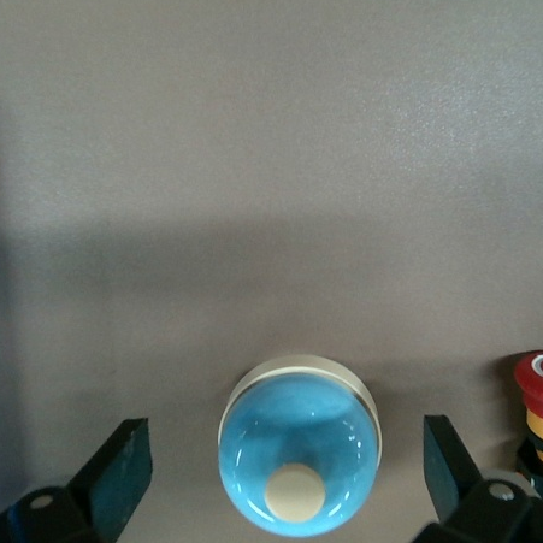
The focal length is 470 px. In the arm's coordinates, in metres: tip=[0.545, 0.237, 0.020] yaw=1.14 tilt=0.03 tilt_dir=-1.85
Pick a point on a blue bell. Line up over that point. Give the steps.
Blue bell: at (300, 447)
Where the gripper would land: (286, 425)
Gap right in the picture ≈ 0.005 m
Gap up in the picture ≈ -0.004 m
Picture right, in the arm's axes = (cos(yaw), sin(yaw)) = (cos(1.14), sin(1.14)) = (0.418, 0.909)
Picture up, in the arm's axes = (-sin(yaw), cos(yaw)) = (-0.909, 0.418)
Move = gap right × picture right + gap up × picture up = 0.005 × (0.418, 0.909) + (-0.004) × (-0.909, 0.418) = (0.006, 0.003) m
Target = tip + move = (0.545, 0.237) + (0.006, 0.003) = (0.551, 0.240) m
Distance to move = √(0.006² + 0.003²) = 0.007 m
Lined up before moving (within 0.02 m)? 0.007 < 0.02, so yes
